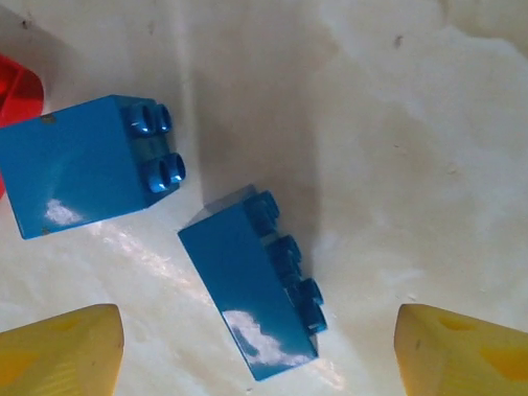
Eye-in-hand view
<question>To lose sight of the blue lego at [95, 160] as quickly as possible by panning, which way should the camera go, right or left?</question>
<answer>Right.</answer>
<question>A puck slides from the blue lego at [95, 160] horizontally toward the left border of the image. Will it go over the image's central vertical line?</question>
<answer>No.</answer>
